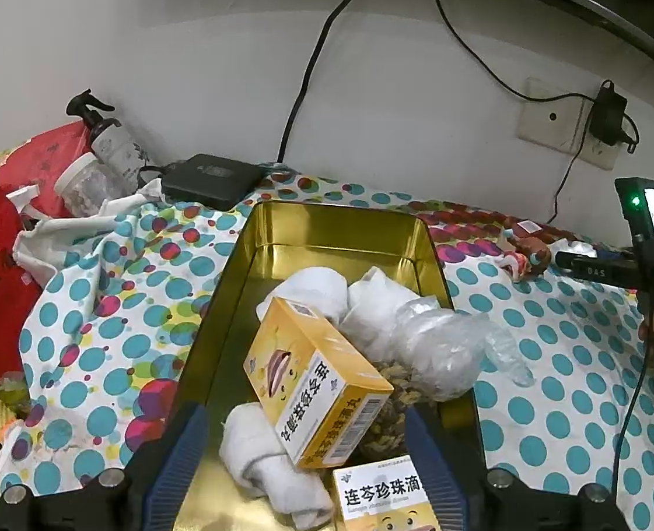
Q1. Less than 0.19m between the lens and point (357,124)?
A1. No

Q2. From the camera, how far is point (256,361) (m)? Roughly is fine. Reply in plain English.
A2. Looking through the camera, point (256,361) is about 0.19m away.

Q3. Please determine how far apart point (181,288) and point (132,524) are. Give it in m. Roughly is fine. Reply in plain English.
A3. Point (181,288) and point (132,524) sit about 0.26m from each other.

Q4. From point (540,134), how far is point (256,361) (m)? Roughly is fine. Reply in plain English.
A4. The segment joining point (540,134) and point (256,361) has a length of 0.45m.

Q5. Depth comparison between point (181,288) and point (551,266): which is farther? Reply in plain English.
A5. Given point (181,288) and point (551,266), the farther one from the lens is point (551,266).

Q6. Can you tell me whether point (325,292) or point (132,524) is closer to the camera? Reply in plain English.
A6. Of point (132,524) and point (325,292), the one nearer the lens is point (132,524).

